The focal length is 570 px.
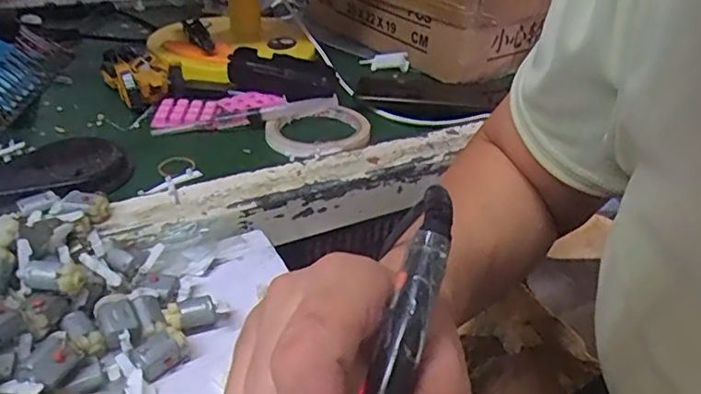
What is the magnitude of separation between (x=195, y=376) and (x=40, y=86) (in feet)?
1.134

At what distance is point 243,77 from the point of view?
586mm

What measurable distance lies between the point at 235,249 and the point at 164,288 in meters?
0.063

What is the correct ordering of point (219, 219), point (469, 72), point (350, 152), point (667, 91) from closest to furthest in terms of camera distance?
point (667, 91)
point (219, 219)
point (350, 152)
point (469, 72)

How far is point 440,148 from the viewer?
20.21 inches

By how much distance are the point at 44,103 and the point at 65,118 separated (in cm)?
2.4

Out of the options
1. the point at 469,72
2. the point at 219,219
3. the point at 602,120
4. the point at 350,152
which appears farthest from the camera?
the point at 469,72

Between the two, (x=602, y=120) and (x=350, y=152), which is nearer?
(x=602, y=120)

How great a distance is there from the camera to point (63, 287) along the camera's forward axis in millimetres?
310

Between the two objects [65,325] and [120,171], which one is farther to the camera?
[120,171]

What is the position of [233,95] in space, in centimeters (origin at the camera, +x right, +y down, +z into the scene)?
(-12.0, -10.4, 58.7)

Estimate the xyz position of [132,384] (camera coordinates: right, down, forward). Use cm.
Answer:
(-11.3, 9.7, 29.7)

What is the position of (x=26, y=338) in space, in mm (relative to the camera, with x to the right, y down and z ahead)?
(-163, 71, 289)

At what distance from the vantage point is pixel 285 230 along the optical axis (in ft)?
1.489

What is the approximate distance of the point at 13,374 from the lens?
0.280 meters

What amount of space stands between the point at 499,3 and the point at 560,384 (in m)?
0.404

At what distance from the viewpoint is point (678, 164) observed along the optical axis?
0.228 meters

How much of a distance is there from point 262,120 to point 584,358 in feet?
1.199

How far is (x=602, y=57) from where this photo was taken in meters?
0.275

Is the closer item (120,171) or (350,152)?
(120,171)

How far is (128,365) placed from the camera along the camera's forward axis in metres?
0.304

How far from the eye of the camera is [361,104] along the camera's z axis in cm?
59.1

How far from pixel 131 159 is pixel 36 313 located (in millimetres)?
223
